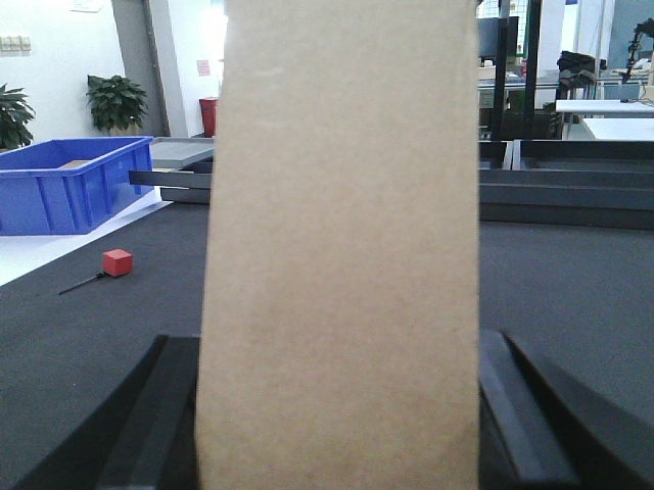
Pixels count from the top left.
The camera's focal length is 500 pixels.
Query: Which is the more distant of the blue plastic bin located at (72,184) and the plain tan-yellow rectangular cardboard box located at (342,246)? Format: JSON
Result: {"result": "blue plastic bin"}
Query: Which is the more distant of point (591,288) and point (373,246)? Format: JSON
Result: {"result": "point (591,288)"}
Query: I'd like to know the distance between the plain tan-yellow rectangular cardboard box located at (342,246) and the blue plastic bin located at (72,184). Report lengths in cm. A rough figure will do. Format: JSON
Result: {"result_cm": 118}
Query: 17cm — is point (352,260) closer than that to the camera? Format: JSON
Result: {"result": true}
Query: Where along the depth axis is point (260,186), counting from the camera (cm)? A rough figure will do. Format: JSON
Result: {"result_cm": 9}
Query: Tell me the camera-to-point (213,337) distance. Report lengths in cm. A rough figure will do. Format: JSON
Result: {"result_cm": 9}
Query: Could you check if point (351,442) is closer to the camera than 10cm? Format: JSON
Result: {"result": true}
